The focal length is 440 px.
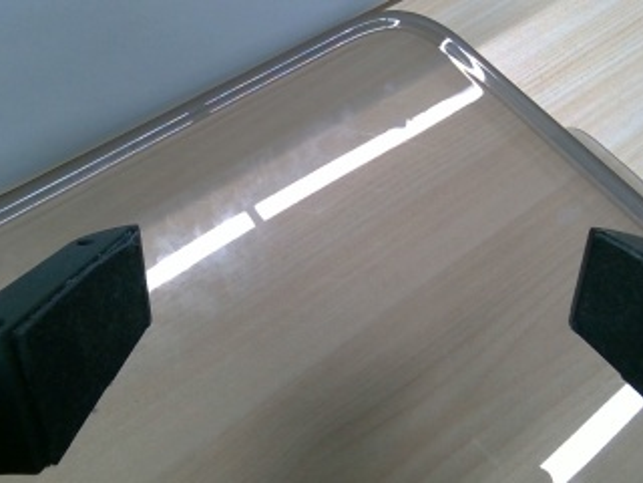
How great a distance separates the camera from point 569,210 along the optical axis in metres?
0.163

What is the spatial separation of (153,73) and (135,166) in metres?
0.037

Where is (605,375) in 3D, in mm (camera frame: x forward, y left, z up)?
(139, -92, -43)

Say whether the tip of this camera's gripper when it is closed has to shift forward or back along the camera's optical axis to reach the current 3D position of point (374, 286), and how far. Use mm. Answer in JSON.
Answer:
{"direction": "forward", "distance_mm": 42}

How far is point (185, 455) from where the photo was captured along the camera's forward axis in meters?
0.133

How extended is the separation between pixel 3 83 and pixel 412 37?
0.162 m

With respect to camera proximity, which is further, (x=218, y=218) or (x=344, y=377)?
(x=218, y=218)

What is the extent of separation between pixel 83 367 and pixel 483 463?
11.5cm

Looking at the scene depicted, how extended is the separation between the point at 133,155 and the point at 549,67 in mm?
185

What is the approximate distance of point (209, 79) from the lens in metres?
0.181

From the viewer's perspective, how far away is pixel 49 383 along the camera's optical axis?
0.208 ft

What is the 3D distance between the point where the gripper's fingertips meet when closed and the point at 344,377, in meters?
0.052

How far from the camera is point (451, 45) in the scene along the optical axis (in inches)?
7.86

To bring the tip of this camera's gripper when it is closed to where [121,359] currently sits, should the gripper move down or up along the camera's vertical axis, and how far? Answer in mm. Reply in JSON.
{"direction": "down", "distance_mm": 20}

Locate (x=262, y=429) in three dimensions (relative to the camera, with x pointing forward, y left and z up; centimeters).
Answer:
(13.5, 1.8, -5.8)

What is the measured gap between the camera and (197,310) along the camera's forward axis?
0.496ft

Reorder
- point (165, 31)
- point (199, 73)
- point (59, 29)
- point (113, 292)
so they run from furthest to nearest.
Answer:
point (199, 73) → point (165, 31) → point (59, 29) → point (113, 292)

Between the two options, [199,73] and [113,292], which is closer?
[113,292]

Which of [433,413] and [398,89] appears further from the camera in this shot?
[398,89]

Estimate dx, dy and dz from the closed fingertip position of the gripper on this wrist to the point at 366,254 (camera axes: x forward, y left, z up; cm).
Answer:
(4.7, -0.5, -0.3)

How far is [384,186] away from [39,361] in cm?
13.2

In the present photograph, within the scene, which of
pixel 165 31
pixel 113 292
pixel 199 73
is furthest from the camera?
pixel 199 73

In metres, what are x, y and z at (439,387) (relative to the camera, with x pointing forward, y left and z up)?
(0.139, -0.038, -0.047)

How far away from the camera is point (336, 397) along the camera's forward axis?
13.9 cm

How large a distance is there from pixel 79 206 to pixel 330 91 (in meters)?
0.112

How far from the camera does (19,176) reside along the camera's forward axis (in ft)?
0.541

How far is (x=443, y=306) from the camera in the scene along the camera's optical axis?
150 mm
